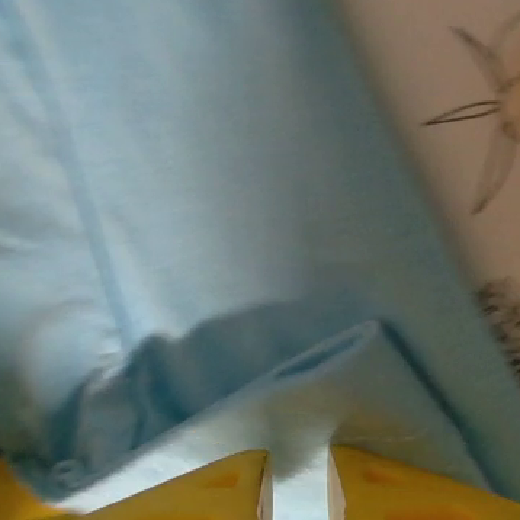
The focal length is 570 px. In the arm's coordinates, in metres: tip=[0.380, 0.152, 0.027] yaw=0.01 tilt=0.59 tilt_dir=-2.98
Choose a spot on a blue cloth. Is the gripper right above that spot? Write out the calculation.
Blue cloth: at (130, 225)
Going straight down, the gripper lands at: (326, 440)
Error right in the image ≈ -0.047 m
Error up in the image ≈ 0.028 m
Image right, in the arm's axes = (cos(yaw), sin(yaw)) = (cos(0.01), sin(0.01)) = (1.000, 0.010)
Image up, in the arm's axes = (-sin(yaw), cos(yaw)) = (-0.010, 1.000)
Move = error right × image right + error up × image up = -0.047 × (1.000, 0.010) + 0.028 × (-0.010, 1.000) = (-0.047, 0.028) m
New position = tip + move = (0.380, 0.152) + (-0.047, 0.028) = (0.333, 0.180) m
Length of the move = √((-0.047)² + 0.028²) = 0.055 m
Lined up (within 0.02 m)? 0.055 ≥ 0.02, so no
